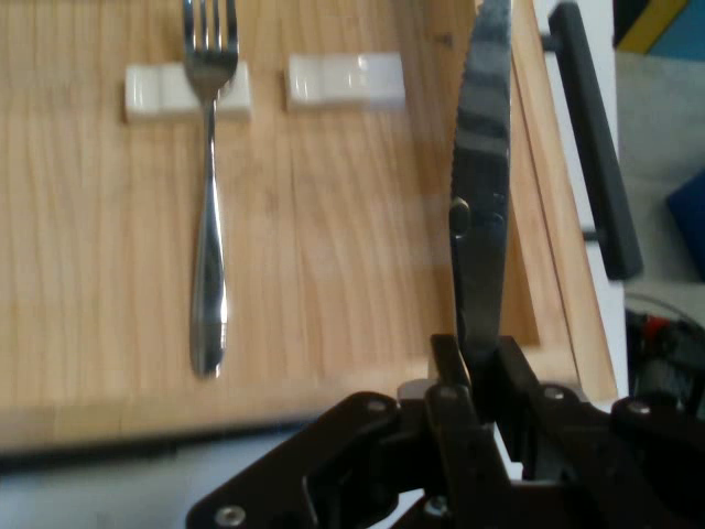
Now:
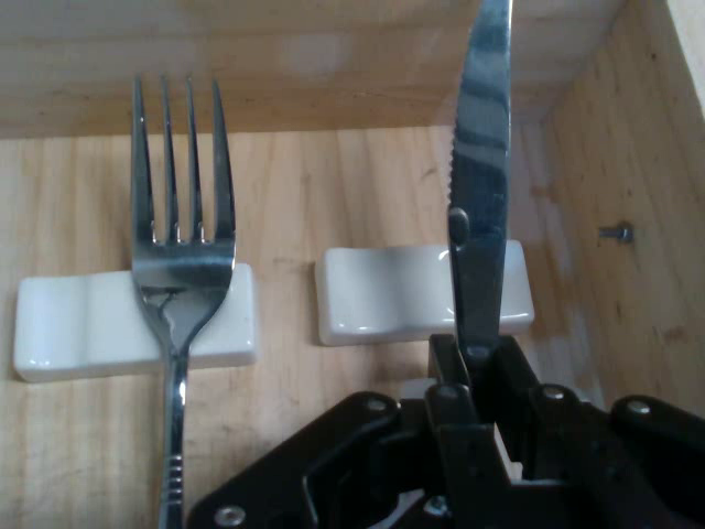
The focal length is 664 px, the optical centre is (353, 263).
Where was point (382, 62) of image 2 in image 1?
out of view
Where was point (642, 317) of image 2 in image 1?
[459, 86]
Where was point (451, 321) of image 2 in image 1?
[360, 96]
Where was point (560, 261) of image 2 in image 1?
[430, 72]
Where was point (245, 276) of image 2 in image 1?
[243, 66]
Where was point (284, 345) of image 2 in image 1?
[268, 113]
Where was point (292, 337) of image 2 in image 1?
[272, 109]
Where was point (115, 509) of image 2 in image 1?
[179, 187]
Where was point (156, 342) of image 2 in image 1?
[198, 102]
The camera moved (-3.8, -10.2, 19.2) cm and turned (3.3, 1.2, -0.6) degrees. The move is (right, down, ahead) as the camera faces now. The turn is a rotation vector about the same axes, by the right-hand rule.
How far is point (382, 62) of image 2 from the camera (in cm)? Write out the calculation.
Same point in image 1: out of view, so can't triangulate
Depth ≈ 23.5 cm
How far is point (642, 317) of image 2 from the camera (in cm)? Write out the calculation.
Same point in image 1: (459, 86)
Lens distortion: small
With the camera's turn undone = (459, 86) rotated by (-3.3, -1.2, 0.6) degrees = (445, 128)
Disparity in x = 445 - 642 = -197 px
Pixels from centre = 445 - 353 = 92 px
Depth = (focal length · move right - pixels from centre · move ahead) / disparity = (664 · (-3.8) - 92 · 19.2) / (-197) = (-2523.2 - 1766.4) / (-197) = -4289.6 / (-197) = 21.8 cm
